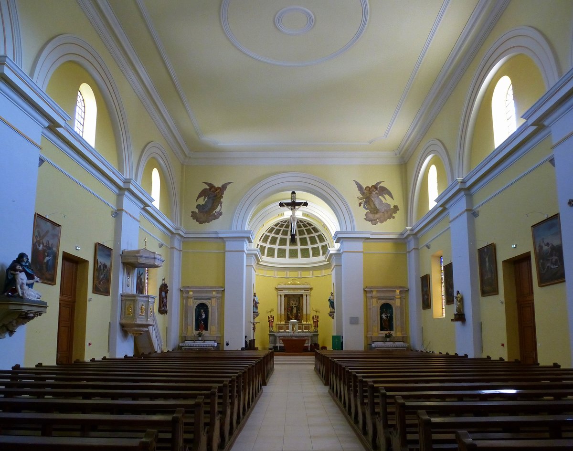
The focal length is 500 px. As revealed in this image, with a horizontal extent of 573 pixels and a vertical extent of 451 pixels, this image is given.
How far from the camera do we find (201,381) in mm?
5566

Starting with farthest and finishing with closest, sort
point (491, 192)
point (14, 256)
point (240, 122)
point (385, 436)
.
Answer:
1. point (240, 122)
2. point (491, 192)
3. point (14, 256)
4. point (385, 436)

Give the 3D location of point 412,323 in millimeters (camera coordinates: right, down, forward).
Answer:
(4488, 3491, 17766)

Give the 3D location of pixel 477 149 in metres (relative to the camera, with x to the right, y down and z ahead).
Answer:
(4.58, -1.82, 11.97)

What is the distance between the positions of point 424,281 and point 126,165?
1019 cm

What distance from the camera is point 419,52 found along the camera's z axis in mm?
12086

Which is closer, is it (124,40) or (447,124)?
(124,40)

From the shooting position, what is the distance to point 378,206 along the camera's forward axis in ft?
61.1

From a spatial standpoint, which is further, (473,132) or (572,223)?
(473,132)

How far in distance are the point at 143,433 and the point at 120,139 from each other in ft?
30.3

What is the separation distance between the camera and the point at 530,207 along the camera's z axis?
9195 millimetres

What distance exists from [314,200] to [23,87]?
56.7 ft

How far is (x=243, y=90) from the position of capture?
1406 centimetres

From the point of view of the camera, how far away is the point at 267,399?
9547mm

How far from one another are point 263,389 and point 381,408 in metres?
6.92

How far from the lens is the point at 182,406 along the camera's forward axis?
3814 mm

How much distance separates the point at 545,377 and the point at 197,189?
1478 cm

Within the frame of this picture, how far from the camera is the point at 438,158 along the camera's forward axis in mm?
15141

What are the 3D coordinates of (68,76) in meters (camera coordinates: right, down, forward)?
(-4.35, -2.98, 9.93)

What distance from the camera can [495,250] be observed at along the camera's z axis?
1076cm

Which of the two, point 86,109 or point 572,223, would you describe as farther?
point 86,109

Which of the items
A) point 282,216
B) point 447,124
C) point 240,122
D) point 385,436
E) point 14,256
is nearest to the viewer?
point 385,436

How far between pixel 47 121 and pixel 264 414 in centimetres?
595
